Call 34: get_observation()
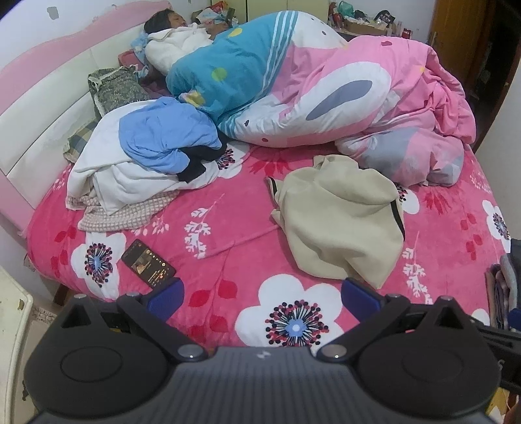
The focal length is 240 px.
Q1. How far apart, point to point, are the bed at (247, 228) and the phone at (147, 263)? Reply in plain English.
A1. The phone at (147, 263) lies at a distance from the bed at (247, 228) of about 27.8 cm.

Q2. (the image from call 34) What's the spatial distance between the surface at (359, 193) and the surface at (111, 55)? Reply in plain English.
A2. Measured point to point, the surface at (359, 193) and the surface at (111, 55) are 123.8 cm apart.

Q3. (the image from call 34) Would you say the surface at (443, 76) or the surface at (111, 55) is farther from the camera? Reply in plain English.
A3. For the surface at (443, 76) versus the surface at (111, 55), the deeper object is the surface at (111, 55).

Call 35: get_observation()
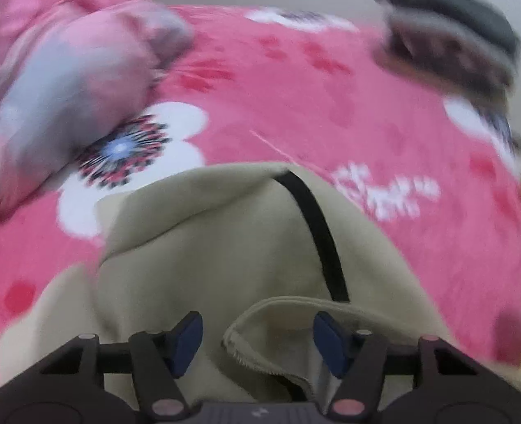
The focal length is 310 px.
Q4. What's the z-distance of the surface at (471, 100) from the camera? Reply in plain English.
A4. The camera sees the surface at (471, 100) at a depth of 42.1 cm.

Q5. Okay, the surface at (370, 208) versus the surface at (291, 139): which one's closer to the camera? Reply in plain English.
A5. Measured from the camera, the closer of the surface at (370, 208) and the surface at (291, 139) is the surface at (370, 208).

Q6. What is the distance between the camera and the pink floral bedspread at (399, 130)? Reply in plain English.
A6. The distance from the camera to the pink floral bedspread at (399, 130) comes out to 37.8 cm.

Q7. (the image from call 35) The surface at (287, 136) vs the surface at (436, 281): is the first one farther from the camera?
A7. yes

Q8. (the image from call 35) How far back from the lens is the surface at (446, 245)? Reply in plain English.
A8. From the lens, the surface at (446, 245) is about 27.7 cm away.

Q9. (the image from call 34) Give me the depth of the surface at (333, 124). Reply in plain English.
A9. The camera sees the surface at (333, 124) at a depth of 68.9 cm.

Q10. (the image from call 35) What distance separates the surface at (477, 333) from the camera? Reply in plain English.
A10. The distance from the camera to the surface at (477, 333) comes out to 22.4 cm.

